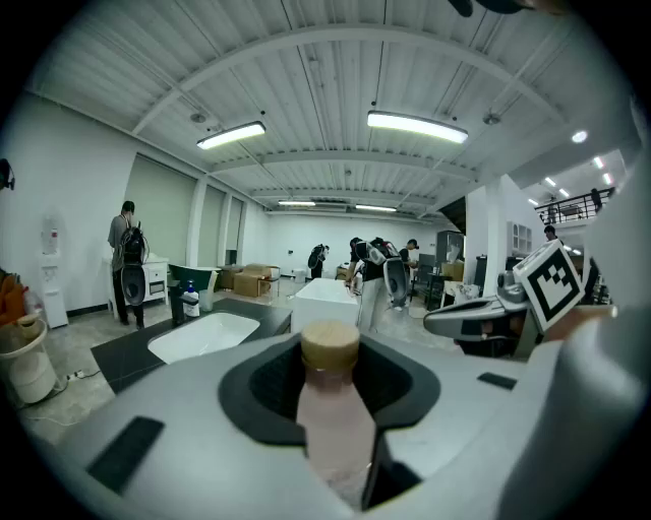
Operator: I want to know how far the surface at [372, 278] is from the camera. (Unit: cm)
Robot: Depth: 162 cm.
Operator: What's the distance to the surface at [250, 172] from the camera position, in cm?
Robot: Estimated at 305 cm.
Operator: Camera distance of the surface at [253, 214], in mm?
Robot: That's 4740 mm.
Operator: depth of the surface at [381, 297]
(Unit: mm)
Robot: Looks like 1773 mm.
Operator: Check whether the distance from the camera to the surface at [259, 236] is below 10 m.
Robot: Yes
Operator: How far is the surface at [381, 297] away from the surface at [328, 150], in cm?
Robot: They're about 241 cm apart.
